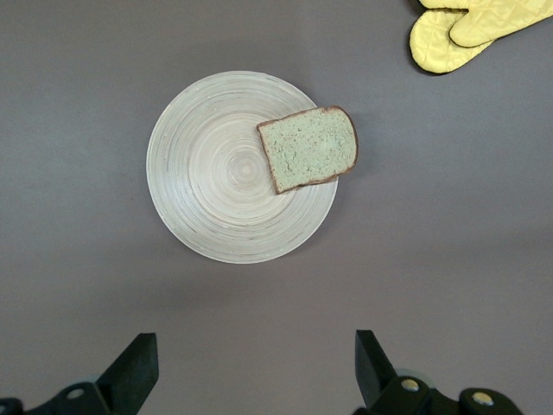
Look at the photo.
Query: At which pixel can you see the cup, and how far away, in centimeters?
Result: The camera can't see the cup from here.
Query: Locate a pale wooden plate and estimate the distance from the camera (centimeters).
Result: (216, 181), 56.0 cm
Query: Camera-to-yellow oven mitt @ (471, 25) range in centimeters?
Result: 50.5 cm
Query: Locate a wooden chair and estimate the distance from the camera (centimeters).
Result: I can't see the wooden chair here.
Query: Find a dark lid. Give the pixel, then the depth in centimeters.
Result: I don't see a dark lid.
